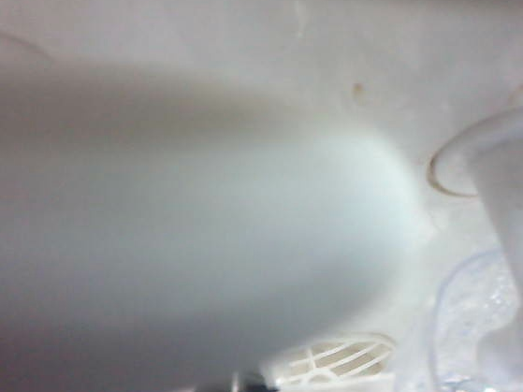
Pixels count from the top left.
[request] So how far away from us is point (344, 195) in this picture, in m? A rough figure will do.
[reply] 0.12 meters.
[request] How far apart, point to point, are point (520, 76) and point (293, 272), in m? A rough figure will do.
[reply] 0.10 meters.
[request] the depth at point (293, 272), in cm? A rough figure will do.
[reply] 16 centimeters.
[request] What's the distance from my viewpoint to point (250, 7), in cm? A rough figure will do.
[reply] 7 centimeters.
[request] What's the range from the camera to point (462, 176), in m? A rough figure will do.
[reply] 0.10 meters.
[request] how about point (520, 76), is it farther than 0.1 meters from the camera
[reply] No.
